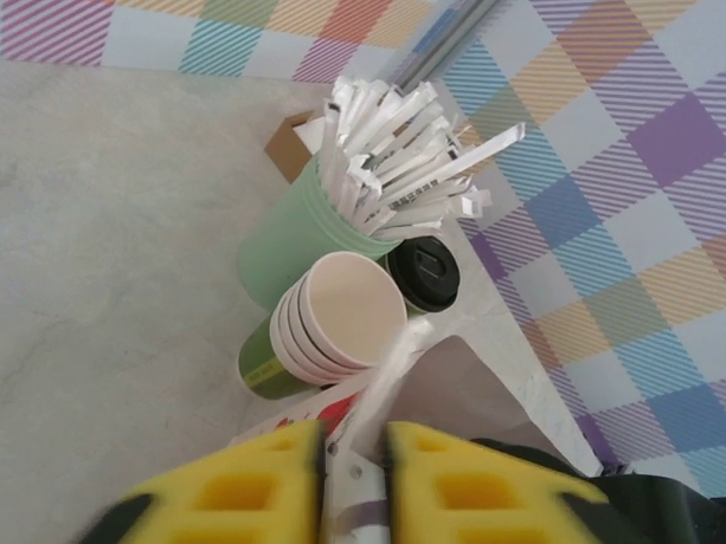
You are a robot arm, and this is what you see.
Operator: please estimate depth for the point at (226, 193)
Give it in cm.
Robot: around 51.0 centimetres
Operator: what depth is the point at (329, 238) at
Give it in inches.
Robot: around 14.9 inches
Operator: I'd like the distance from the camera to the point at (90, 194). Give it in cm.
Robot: around 41.5 centimetres
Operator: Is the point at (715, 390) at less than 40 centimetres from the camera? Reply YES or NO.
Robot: NO
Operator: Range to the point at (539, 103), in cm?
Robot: around 71.6 centimetres
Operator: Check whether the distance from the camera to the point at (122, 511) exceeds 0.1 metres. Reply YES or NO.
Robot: NO
